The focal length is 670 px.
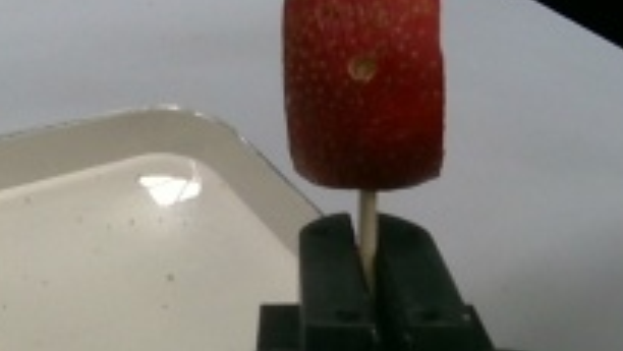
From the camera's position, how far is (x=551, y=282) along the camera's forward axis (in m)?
0.25

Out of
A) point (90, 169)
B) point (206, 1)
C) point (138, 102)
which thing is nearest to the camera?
point (90, 169)

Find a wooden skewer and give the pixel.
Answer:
(367, 224)

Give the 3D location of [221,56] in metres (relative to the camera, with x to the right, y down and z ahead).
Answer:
(-0.046, -0.060, 0.343)

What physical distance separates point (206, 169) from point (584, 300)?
15.2 cm

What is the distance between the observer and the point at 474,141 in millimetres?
326

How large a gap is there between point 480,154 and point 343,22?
0.25 meters

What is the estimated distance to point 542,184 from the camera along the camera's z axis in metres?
0.31

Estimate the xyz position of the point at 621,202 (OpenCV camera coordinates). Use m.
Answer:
(0.141, 0.013, 0.306)

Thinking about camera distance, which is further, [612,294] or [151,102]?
[151,102]

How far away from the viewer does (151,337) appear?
0.19 meters

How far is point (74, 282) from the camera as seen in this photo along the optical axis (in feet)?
0.66

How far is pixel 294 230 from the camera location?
0.759 feet

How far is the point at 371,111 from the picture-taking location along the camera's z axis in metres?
0.08

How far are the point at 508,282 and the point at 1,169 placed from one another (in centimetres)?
18.7

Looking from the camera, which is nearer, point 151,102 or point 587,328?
point 587,328

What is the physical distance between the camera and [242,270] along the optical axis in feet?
0.72

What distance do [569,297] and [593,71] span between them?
22.1cm
